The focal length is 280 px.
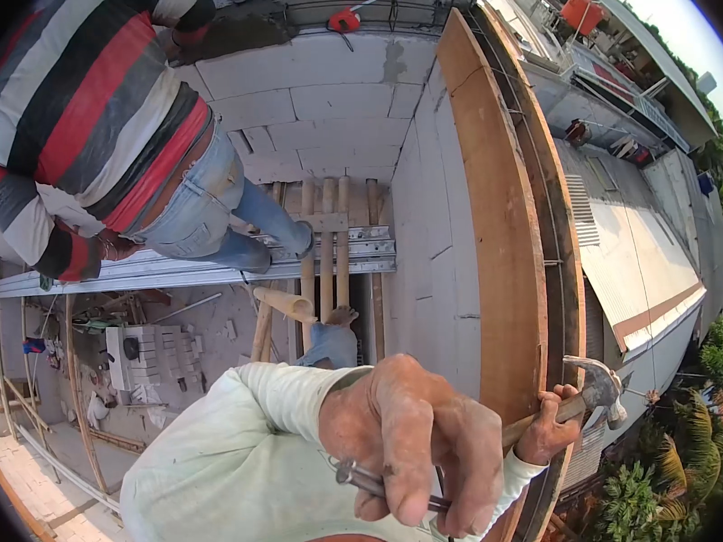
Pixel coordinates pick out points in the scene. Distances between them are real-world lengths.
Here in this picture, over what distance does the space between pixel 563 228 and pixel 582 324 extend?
0.162 metres

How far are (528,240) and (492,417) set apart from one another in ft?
1.090

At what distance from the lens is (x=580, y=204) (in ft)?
12.585

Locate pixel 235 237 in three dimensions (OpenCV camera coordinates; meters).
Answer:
(-0.506, -0.134, 1.028)

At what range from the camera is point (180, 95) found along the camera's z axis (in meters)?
0.381

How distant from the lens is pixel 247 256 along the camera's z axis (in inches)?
45.37

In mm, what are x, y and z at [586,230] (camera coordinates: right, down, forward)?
(4359, -799, 4013)

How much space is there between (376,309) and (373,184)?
723 millimetres

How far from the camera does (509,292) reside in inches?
15.78

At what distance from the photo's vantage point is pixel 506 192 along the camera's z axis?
0.401 m

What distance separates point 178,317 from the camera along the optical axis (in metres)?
2.870

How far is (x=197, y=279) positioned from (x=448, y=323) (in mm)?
1435

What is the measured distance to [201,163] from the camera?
506mm

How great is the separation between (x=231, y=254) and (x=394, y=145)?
87.7cm

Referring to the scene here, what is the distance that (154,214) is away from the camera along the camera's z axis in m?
0.458

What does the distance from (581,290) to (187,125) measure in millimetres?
793

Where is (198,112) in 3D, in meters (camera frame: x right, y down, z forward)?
(-0.353, -0.342, 0.447)

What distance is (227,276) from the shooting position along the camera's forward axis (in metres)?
1.435
